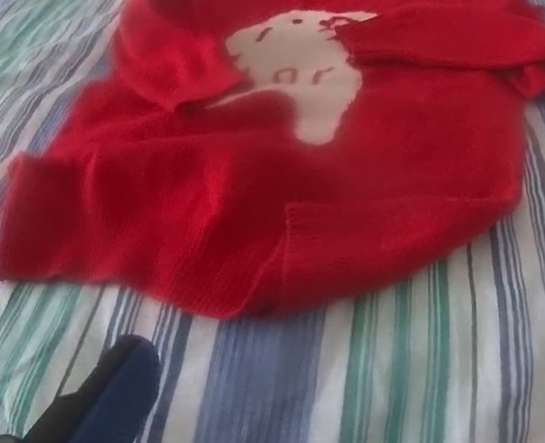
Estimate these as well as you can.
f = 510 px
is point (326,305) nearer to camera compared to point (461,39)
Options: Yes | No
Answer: Yes
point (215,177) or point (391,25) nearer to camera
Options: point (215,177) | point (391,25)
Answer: point (215,177)
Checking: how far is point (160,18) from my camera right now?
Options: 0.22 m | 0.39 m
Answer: 0.39 m
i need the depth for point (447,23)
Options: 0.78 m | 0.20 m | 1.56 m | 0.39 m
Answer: 0.39 m
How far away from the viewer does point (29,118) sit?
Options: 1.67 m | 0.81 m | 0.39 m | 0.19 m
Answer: 0.39 m
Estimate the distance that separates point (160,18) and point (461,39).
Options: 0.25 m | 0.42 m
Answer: 0.25 m
